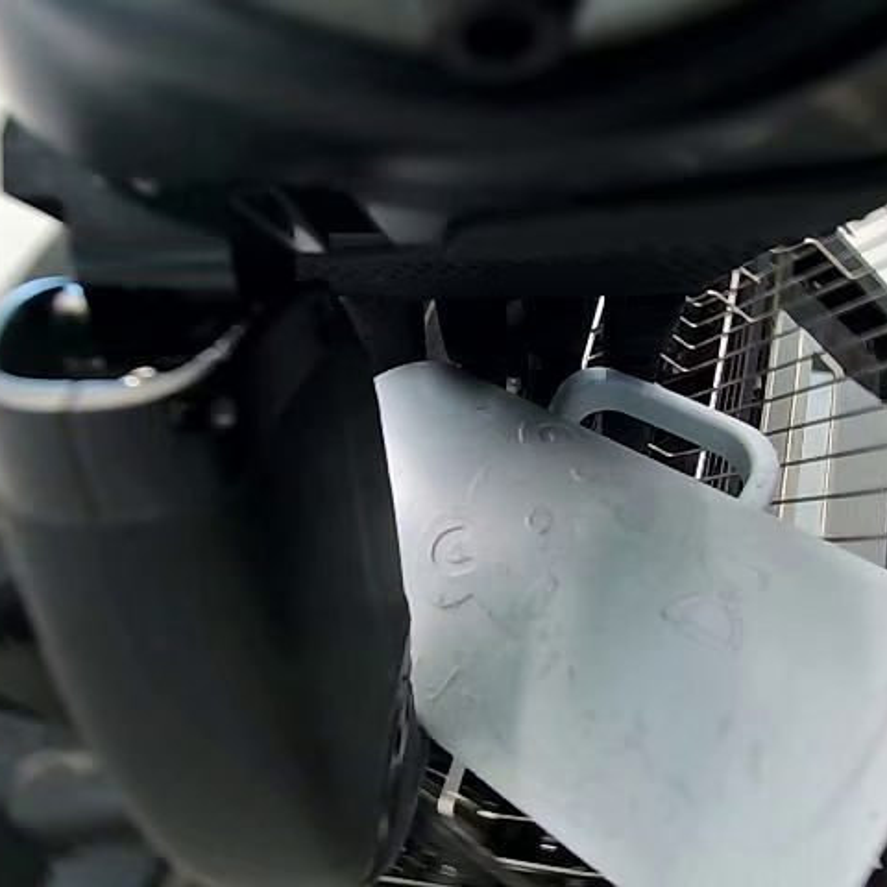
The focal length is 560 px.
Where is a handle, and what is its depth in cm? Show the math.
Position in the image: (599, 388)
Edge pixels: (568, 380), (777, 478)
Span in the image = sqrt((777 - 568)^2 + (478 - 380)^2) = 231 px
Physical span ≈ 5.2 cm
Distance from the camera = focal length * physical span / span in the image = 560 * 5.2 / 231 = 12.6 cm
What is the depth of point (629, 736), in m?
0.074
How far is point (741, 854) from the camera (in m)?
0.067
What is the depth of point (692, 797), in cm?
7.0
